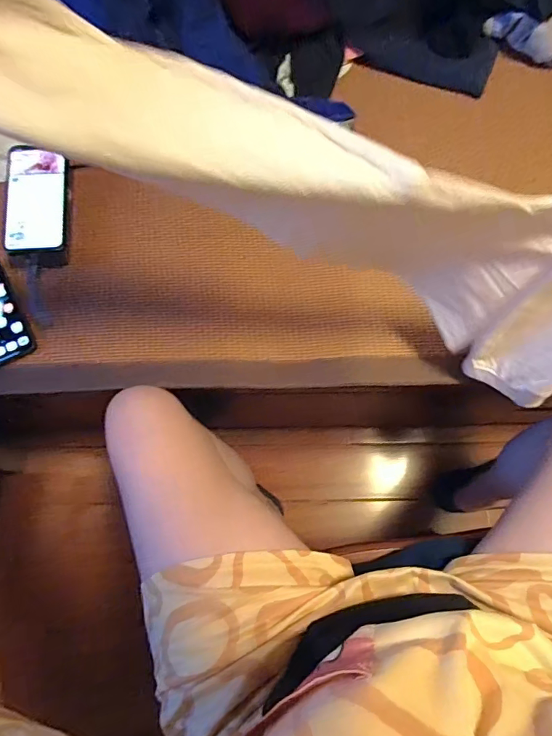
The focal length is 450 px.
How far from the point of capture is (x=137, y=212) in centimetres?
67.3

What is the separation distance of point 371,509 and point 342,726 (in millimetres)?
866

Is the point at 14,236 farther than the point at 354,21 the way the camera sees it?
No

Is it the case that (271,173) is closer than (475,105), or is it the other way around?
(271,173)

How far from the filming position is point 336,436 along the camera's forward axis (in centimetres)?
108.5

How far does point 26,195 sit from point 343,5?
534mm

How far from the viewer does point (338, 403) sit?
1.075 metres

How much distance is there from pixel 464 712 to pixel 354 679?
0.074 meters

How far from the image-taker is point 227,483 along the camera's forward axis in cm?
52.3

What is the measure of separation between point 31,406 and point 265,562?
35.14 inches

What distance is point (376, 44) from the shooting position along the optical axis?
0.746 metres

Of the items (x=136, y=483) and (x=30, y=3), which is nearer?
(x=30, y=3)

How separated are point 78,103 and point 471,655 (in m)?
0.449

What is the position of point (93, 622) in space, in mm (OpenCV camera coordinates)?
(-458, 651, 1150)

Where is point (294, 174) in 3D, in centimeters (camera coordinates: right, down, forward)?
(1.5, -13.5, 33.4)

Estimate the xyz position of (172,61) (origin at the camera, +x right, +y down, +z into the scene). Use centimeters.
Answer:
(-6.6, -20.0, 32.7)

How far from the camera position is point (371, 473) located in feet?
3.482

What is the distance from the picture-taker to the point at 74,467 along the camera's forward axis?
3.928 feet

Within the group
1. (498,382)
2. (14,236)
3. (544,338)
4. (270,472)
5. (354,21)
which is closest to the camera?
(544,338)

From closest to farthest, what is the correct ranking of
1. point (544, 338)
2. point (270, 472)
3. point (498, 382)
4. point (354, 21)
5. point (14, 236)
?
point (544, 338) < point (498, 382) < point (14, 236) < point (354, 21) < point (270, 472)

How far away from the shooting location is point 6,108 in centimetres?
30.9

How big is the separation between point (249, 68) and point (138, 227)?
0.271 m

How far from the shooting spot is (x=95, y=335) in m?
0.667
